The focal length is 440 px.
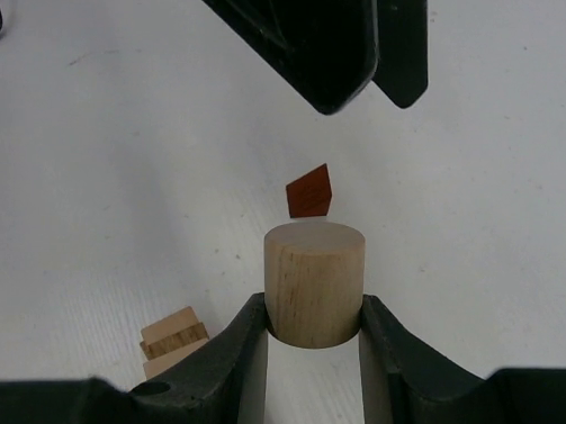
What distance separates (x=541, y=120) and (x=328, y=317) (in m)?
0.35

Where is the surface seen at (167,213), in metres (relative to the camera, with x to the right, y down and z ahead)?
(-0.081, 0.001, 0.320)

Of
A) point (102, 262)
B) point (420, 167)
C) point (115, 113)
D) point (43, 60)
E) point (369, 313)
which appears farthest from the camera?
point (43, 60)

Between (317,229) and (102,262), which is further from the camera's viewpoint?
(102,262)

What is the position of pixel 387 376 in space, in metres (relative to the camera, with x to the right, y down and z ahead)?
(0.019, 0.029, 0.076)

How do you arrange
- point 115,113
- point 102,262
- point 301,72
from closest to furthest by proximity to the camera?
point 301,72, point 102,262, point 115,113

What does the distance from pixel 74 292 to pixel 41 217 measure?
64 mm

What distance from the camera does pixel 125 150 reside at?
0.35 m

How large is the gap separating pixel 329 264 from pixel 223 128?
258mm

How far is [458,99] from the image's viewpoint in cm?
38.1

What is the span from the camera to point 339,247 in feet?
0.39

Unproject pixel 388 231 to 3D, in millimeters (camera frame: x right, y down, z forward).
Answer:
(76, 14, 314)

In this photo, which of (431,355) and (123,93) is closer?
(431,355)

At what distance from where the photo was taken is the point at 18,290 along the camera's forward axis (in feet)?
0.96

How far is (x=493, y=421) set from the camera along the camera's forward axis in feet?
0.11

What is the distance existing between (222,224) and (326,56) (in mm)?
247

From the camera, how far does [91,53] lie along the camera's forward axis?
40.4 cm

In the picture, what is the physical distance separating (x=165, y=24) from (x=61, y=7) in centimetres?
9.8

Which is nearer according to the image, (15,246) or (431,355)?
(431,355)

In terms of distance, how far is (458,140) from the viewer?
0.36 metres

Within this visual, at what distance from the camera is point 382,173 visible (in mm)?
338

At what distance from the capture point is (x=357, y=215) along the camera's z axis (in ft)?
1.05

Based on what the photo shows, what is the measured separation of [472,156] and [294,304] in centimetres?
28.3
